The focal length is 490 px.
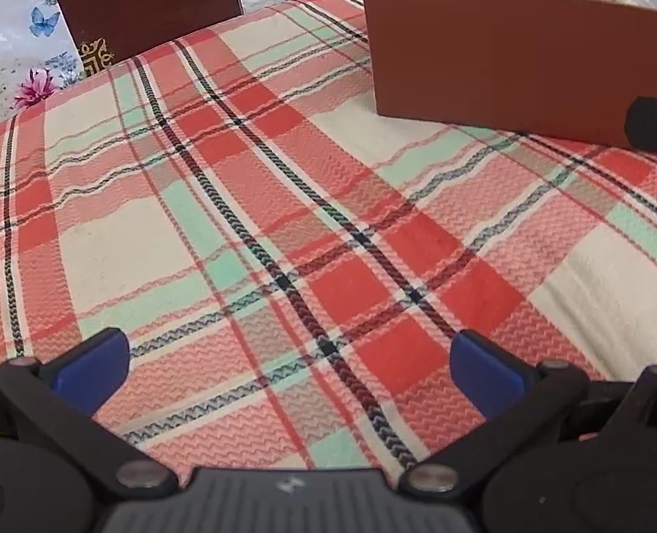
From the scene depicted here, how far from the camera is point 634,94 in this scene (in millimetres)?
251

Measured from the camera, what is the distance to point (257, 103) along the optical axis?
37.3 centimetres

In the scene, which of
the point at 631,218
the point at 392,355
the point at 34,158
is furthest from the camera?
the point at 34,158

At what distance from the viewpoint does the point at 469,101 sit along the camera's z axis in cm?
30.6

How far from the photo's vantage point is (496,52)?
0.885 feet

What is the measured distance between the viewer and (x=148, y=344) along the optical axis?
23.1 cm

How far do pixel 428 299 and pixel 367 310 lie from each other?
30mm

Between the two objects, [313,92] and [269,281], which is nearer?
[269,281]

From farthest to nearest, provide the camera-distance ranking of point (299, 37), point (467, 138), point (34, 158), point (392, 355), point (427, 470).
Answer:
point (299, 37)
point (34, 158)
point (467, 138)
point (392, 355)
point (427, 470)

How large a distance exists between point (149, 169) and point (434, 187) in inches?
7.80

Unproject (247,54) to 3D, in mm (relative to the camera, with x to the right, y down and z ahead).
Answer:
(-74, -197, 426)

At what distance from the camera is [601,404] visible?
3.12 inches

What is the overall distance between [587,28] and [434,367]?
20.7 cm

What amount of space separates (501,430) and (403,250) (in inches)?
7.31

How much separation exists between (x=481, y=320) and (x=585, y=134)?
165mm

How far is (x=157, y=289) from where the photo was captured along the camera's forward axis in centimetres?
25.6

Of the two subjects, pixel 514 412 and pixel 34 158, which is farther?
pixel 34 158

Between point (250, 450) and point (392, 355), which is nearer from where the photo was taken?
point (250, 450)

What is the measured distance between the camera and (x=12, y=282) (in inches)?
10.51

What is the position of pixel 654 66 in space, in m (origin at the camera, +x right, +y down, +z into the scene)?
(0.199, -0.112, 0.231)

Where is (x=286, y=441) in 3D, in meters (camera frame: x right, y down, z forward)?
(-0.016, 0.071, 0.191)

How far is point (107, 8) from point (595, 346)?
529 mm

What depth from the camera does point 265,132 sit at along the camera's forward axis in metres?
0.344
